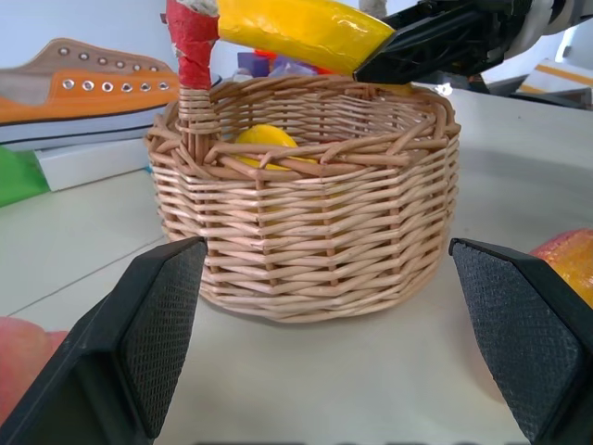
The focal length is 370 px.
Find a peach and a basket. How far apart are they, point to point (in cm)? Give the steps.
Peach: at (567, 252), depth ≈ 19.0 cm
Basket: at (334, 235), depth ≈ 17.9 cm
Gap in the image plane ≈ 12.5 cm
Depth gap = 19.0 - 17.9 = 1.1 cm
Total distance = √(gap in the image plane² + depth gap²) = √(12.5² + 1.1²) = 12.5 cm
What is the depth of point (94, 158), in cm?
37.5
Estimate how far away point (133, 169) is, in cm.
40.0
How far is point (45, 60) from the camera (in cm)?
37.0
